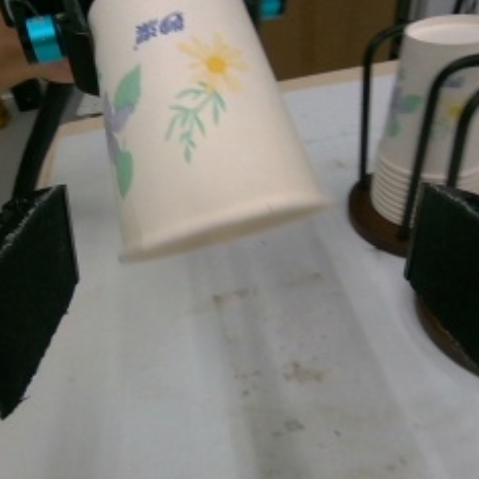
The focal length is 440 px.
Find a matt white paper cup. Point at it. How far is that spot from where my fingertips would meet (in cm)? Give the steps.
Where the fingertips would meet: pixel (241, 260), depth ≈ 11.2 cm
Matt white paper cup: pixel (218, 181), depth ≈ 11.1 cm
Ahead = object depth - fingertip depth = 11.1 - 11.2 = -0.1 cm
Right of the fingertips ≈ -0.6 cm
Down from the fingertips ≈ -2.0 cm
Total distance = √(ahead² + right² + down²) = √((-0.1)² + (-0.6)² + (-2.0)²) = 2.1 cm
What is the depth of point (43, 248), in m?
0.090
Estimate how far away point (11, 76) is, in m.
0.329
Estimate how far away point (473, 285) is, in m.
0.077
